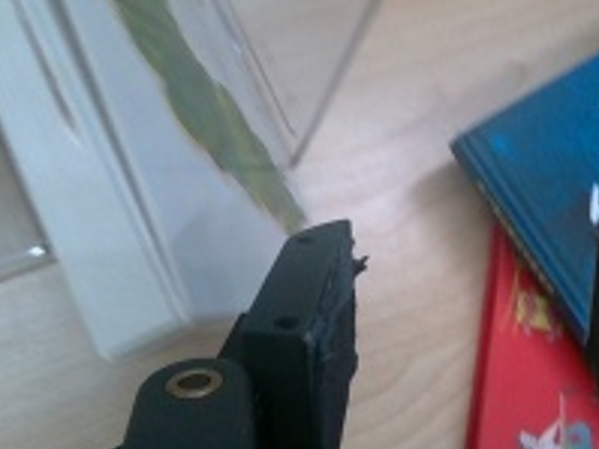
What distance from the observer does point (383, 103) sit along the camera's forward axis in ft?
0.854

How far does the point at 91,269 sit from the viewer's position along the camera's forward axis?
0.104 metres

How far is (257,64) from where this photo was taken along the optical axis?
0.252m

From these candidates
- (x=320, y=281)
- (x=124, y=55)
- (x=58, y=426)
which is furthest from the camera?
(x=58, y=426)

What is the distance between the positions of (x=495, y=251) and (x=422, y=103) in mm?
67

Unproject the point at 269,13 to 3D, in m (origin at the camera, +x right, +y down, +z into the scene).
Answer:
(-0.010, -0.081, 0.263)

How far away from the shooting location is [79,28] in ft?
0.371

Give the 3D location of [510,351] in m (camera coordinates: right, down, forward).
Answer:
(0.076, 0.046, 0.226)

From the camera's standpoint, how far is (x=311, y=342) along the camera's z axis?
3.04 inches

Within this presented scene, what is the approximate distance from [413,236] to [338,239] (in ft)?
0.482

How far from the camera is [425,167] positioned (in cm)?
25.5

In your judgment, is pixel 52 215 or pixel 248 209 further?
pixel 248 209

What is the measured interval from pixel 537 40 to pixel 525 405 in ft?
0.532

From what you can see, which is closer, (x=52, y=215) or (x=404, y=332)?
(x=52, y=215)

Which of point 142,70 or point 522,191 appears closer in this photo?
point 142,70

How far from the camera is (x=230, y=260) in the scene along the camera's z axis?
124 millimetres

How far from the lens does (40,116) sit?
0.356 feet

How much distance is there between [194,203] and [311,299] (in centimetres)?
4.7

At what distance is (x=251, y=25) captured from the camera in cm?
25.8

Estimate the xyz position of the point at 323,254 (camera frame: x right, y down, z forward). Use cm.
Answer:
(0.4, 0.5, 9.7)

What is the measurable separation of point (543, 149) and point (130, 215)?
0.175 metres

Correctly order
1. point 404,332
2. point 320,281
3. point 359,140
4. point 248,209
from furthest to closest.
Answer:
point 359,140
point 404,332
point 248,209
point 320,281

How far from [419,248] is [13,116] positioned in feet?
0.538
